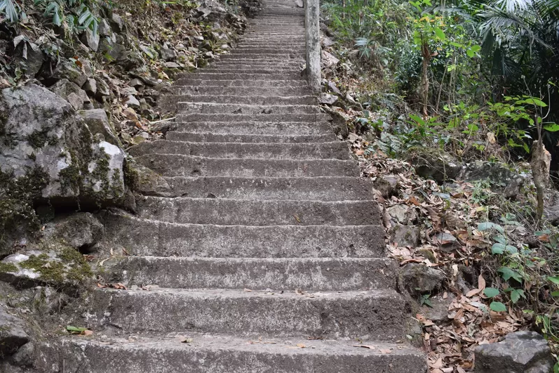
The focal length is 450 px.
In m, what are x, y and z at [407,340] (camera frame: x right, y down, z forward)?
(0.84, 1.01, 2.98)

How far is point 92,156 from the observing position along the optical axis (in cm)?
352

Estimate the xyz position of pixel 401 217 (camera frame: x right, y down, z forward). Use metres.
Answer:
(1.06, 0.27, 3.92)

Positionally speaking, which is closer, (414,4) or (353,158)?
(353,158)

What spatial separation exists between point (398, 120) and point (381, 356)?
13.1 feet

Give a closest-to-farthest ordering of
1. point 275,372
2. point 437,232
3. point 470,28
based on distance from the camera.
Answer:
point 275,372
point 437,232
point 470,28

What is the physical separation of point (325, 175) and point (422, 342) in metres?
2.01

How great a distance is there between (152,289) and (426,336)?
1.93 meters

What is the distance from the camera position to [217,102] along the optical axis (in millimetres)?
6235

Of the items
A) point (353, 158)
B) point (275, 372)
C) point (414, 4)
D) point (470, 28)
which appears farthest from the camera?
point (470, 28)

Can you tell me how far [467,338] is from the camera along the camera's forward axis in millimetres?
3022

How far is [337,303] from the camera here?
3.09 meters

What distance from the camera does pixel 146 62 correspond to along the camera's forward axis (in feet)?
22.3

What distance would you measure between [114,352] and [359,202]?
2.28 m

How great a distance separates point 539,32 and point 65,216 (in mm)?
6608

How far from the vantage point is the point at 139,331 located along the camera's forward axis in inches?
118

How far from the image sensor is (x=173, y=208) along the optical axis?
398 centimetres

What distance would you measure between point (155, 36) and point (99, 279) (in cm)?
552

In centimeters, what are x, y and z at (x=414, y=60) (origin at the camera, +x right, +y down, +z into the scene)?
(216, -202, 712)

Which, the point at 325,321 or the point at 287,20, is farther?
the point at 287,20

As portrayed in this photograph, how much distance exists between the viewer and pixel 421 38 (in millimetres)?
5982

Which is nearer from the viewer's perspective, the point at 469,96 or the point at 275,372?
the point at 275,372

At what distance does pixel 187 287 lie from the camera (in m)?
3.31
